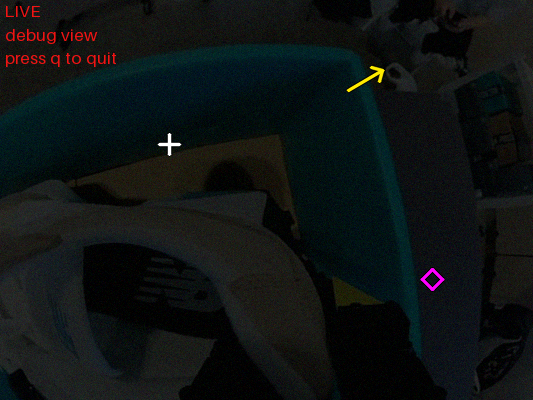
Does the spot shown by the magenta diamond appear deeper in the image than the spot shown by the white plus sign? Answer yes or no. yes
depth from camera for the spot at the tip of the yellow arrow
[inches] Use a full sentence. Looking through the camera, the spot at the tip of the yellow arrow is about 46.8 inches away.
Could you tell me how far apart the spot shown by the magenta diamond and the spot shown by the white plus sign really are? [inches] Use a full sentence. distance from the spot shown by the magenta diamond to the spot shown by the white plus sign is roughly 14.1 inches
